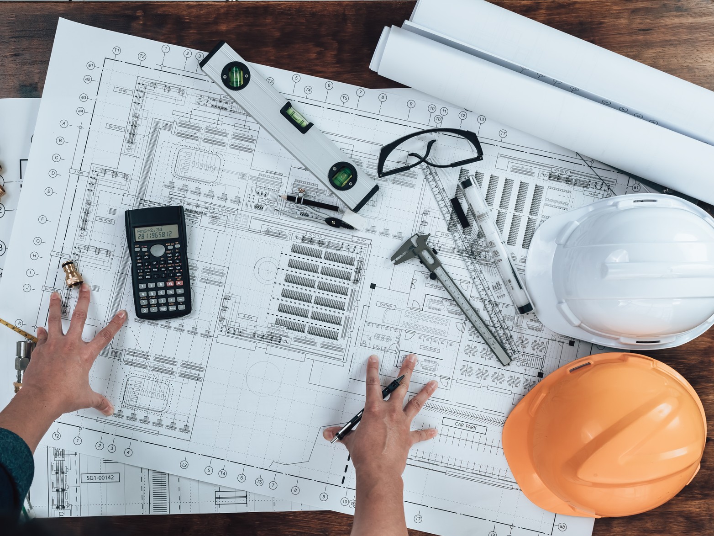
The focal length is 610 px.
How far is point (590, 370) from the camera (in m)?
0.81
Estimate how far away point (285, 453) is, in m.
0.88
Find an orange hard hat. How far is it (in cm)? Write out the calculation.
Pixel: (606, 436)
Edge pixels: (506, 457), (703, 416)
Size in pixels = sqrt((703 - 506)^2 + (457 - 416)^2) = 201 px
Real size: about 25.5 cm
Distance from the camera = focal length * real size / size in pixels = 610 * 25.5 / 201 = 77.4 cm
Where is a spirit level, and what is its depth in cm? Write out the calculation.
Pixel: (291, 130)
Edge pixels: (211, 52), (365, 203)
Size in pixels = sqrt((365 - 211)^2 + (203 - 52)^2) = 216 px
Real size: about 30.8 cm
Distance from the camera = focal length * real size / size in pixels = 610 * 30.8 / 216 = 87.0 cm
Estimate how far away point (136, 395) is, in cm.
89.2
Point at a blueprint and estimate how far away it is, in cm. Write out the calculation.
Pixel: (281, 288)
Edge pixels: (31, 151), (592, 524)
Size in pixels = sqrt((592 - 31)^2 + (524 - 151)^2) = 674 px
Real size: about 97.8 cm
Distance from the camera = focal length * real size / size in pixels = 610 * 97.8 / 674 = 88.5 cm
